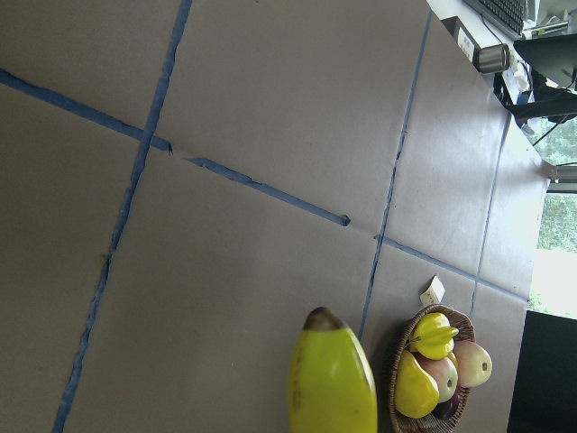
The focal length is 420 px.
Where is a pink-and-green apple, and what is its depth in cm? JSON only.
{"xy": [475, 364], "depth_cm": 75.0}
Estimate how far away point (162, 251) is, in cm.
39.0
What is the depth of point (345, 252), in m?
0.58
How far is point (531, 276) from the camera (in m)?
1.21
